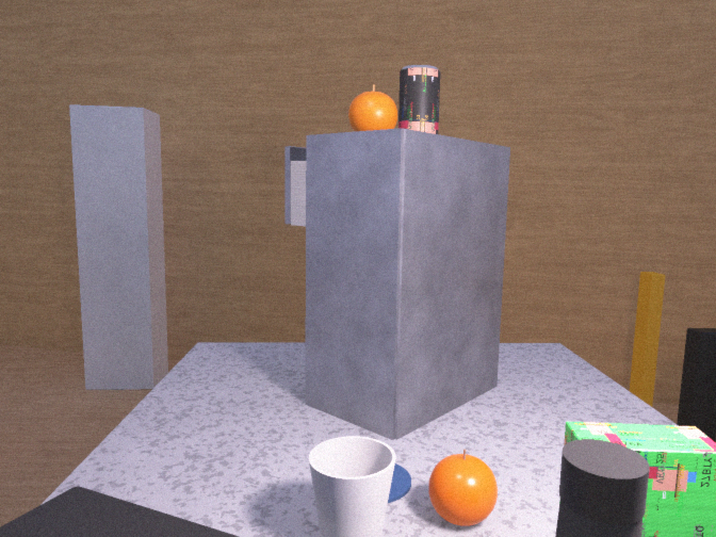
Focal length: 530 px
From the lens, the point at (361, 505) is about 46.3 cm away.
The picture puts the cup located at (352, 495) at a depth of 45.9 cm.
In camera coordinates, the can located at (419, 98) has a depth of 83.0 cm.
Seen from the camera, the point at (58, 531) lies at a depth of 50.0 cm.
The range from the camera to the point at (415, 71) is 82.6 cm.
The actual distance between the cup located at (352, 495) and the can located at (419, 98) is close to 60.3 cm.
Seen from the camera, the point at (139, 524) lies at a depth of 50.8 cm.
